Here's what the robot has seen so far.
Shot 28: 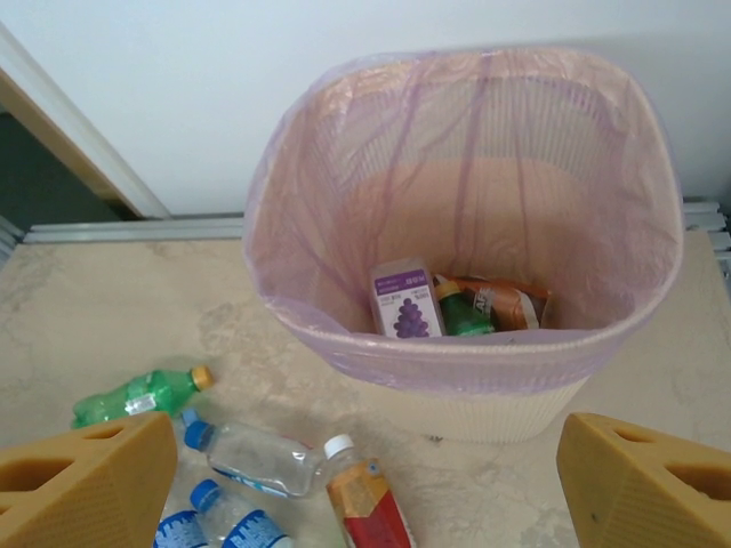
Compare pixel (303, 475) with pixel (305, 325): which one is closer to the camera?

pixel (305, 325)

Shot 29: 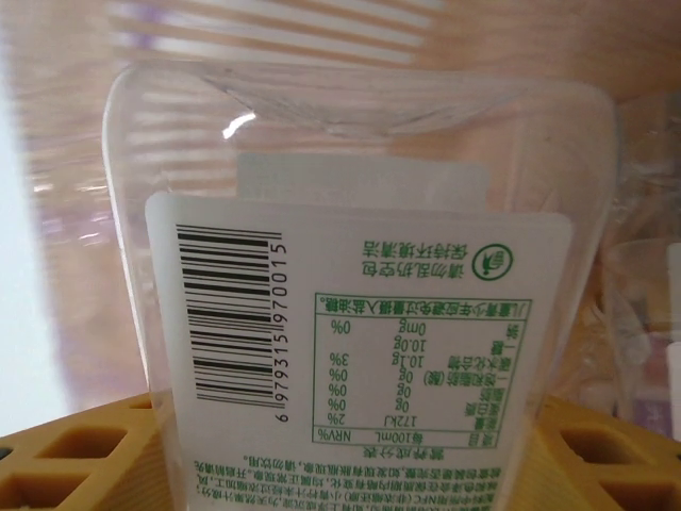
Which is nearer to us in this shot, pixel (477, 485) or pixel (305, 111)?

pixel (477, 485)

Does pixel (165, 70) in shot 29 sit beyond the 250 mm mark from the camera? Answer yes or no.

no

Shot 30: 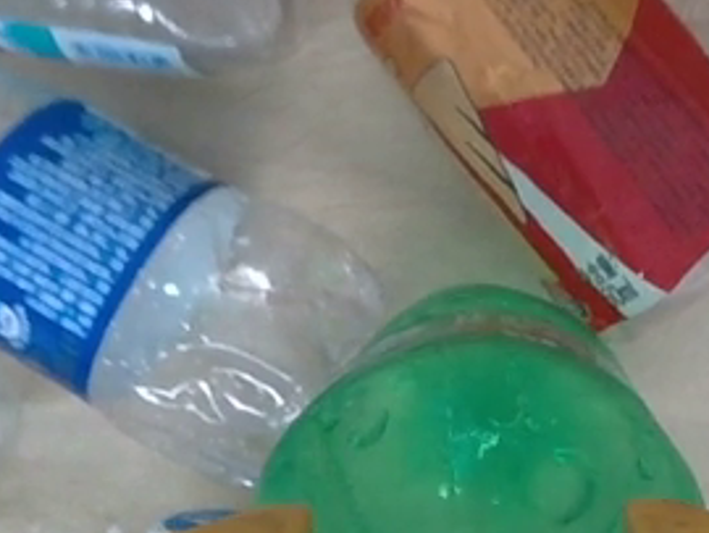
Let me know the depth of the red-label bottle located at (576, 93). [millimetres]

202 mm

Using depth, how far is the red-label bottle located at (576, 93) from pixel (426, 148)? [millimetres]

65 mm

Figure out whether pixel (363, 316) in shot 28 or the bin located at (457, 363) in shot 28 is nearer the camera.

the bin located at (457, 363) in shot 28

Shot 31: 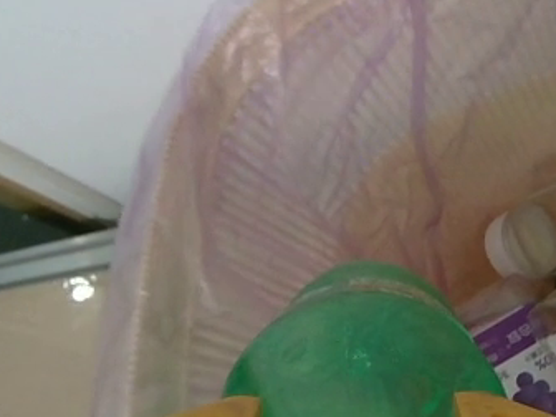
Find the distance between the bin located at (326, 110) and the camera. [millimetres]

251 mm

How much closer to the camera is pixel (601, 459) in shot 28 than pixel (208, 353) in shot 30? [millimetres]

137 mm

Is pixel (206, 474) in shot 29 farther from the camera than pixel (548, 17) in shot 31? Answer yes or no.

no

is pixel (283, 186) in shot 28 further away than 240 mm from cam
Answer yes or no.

yes

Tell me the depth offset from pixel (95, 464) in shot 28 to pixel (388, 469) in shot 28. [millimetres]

407 mm

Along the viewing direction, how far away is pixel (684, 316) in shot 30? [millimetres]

258 mm

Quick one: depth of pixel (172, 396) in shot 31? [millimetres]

201 mm

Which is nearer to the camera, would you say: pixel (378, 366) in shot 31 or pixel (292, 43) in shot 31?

pixel (378, 366) in shot 31

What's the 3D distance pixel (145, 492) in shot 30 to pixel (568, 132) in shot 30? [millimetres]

145 mm

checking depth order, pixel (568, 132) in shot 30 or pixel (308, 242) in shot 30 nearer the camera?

pixel (568, 132) in shot 30

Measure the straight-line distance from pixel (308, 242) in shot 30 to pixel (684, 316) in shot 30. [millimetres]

99 mm

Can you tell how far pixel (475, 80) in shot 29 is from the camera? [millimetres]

138 mm

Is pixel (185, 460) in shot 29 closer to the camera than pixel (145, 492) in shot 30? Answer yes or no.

yes

